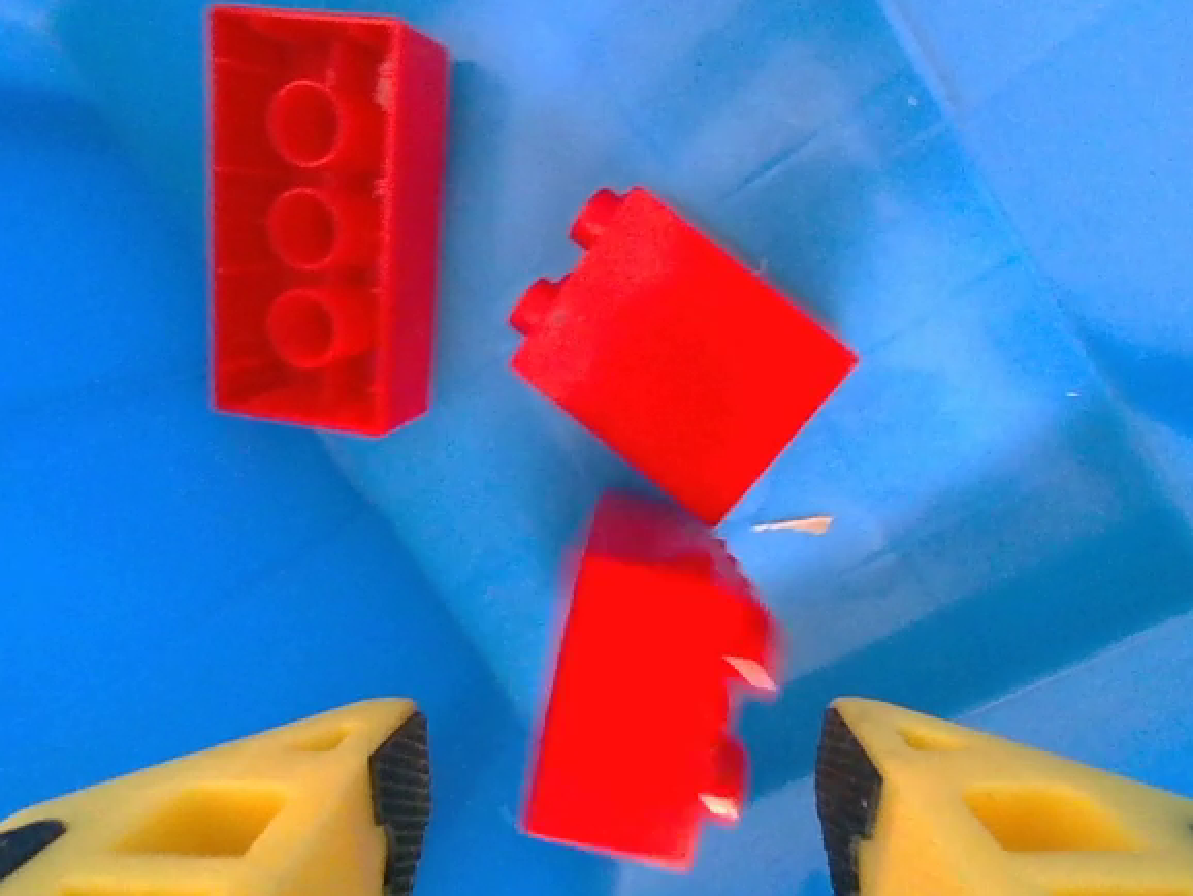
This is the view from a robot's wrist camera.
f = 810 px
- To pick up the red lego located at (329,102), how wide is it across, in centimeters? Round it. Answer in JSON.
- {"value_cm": 4}
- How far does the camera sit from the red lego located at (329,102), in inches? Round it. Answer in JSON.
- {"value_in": 5}
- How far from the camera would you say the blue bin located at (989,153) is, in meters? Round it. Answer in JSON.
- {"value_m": 0.13}
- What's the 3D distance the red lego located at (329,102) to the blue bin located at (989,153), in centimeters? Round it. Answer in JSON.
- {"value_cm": 11}
